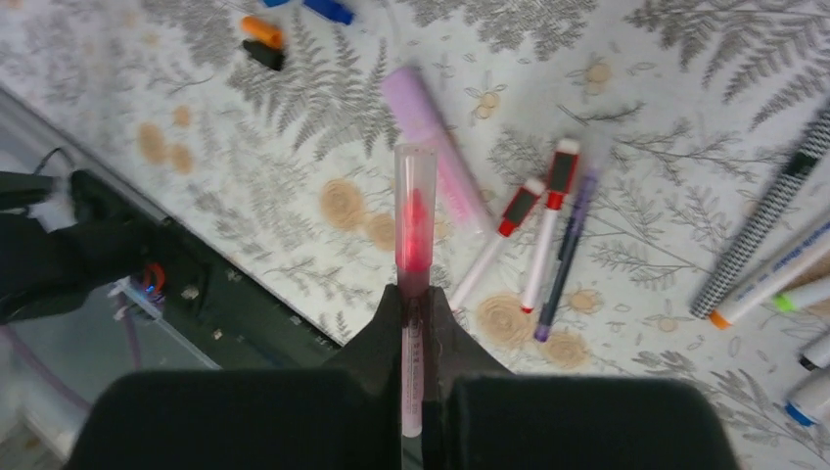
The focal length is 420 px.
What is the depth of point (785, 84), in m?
0.196
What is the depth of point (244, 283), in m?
0.391
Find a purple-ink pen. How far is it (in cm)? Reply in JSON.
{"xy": [597, 152], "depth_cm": 23.1}
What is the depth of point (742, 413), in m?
0.244
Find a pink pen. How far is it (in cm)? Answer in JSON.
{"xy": [416, 157], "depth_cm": 12.1}
